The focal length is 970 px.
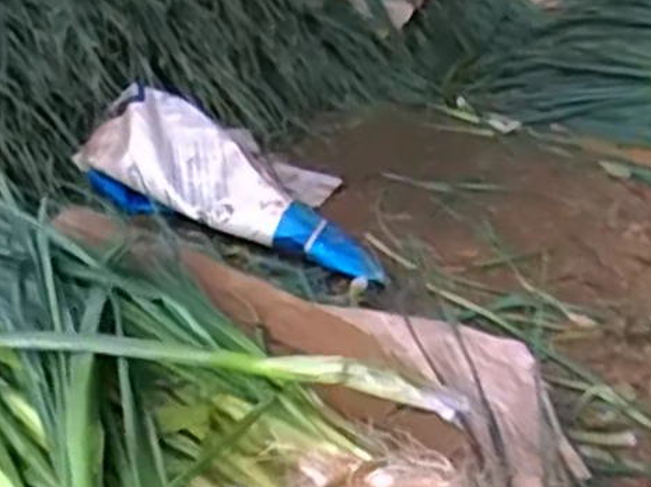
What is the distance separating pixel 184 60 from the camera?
1.94m

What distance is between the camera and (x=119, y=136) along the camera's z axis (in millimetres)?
1705

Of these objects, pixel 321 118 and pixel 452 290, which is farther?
pixel 321 118

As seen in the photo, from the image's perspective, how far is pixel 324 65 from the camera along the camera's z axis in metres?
2.38

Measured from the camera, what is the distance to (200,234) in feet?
5.47

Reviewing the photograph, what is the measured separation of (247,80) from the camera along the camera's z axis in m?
2.13

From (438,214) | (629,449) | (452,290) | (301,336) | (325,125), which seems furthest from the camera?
(325,125)

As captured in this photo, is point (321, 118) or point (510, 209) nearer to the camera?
point (510, 209)

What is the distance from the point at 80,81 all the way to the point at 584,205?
1.08 meters

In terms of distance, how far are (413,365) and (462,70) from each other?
5.774 feet

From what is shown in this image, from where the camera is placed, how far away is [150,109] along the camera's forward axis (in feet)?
5.61

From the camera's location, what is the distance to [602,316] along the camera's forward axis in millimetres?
1662

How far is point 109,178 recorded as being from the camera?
1714mm

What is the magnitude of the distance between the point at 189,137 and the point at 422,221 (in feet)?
1.65

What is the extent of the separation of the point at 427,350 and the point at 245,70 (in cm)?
112.3

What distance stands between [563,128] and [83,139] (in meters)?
1.29

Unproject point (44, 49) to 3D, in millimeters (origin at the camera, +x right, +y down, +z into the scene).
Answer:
(-475, -327, 1661)

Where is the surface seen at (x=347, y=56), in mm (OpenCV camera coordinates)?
(56, -464, 2439)

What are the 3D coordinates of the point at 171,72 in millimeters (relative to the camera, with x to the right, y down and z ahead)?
(-296, -330, 1892)

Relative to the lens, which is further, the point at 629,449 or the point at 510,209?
the point at 510,209

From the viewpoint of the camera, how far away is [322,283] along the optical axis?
160.7 cm

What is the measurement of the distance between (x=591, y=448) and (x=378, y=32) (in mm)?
1635

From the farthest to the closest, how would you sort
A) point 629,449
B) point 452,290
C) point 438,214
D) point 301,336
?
1. point 438,214
2. point 452,290
3. point 629,449
4. point 301,336
